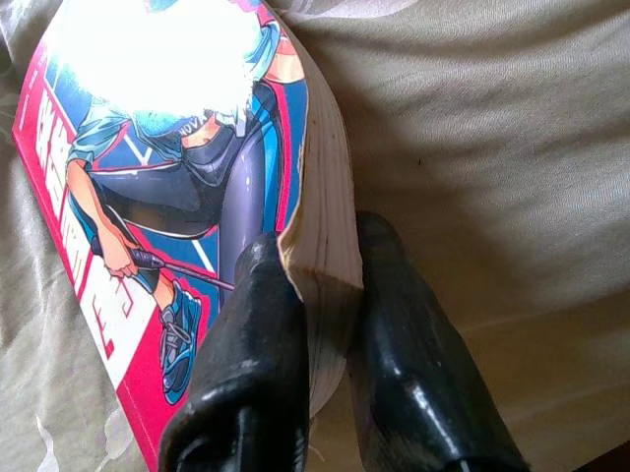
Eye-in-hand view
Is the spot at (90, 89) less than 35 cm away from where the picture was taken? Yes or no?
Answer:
Yes
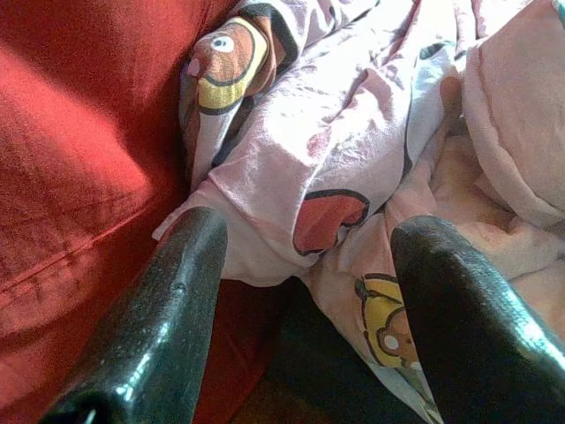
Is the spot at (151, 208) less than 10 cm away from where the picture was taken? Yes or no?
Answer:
No
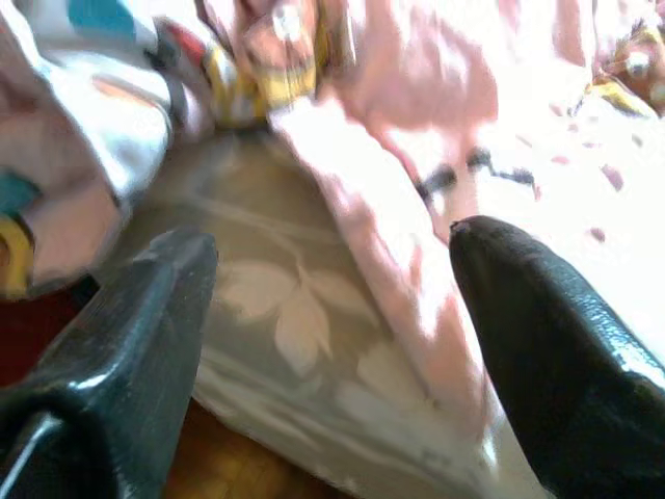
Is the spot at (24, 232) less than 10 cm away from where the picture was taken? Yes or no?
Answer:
No
